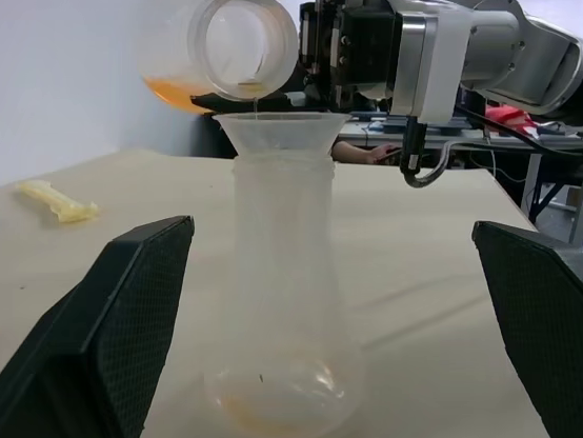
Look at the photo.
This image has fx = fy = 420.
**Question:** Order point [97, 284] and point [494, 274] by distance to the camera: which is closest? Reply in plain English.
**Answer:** Point [97, 284] is the nearer one.

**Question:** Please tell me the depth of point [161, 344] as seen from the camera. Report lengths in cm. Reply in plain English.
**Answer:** About 8 cm.

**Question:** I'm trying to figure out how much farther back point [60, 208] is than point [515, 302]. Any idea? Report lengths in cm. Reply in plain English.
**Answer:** About 45 cm.

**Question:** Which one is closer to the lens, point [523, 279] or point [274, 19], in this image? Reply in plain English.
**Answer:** The closer one is point [523, 279].

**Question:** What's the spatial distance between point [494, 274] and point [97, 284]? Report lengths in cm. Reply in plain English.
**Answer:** Around 8 cm, point to point.

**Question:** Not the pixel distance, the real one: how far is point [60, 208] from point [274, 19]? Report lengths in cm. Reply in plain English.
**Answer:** approx 45 cm

